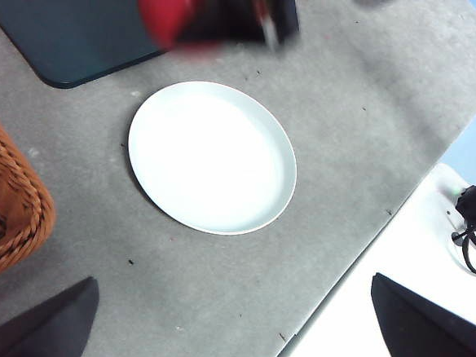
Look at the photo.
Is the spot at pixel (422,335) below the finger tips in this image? yes
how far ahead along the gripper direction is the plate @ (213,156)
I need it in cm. 30 centimeters
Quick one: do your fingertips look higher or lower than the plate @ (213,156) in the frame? lower
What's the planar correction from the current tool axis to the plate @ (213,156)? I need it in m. 0.03 meters left, 0.03 meters down
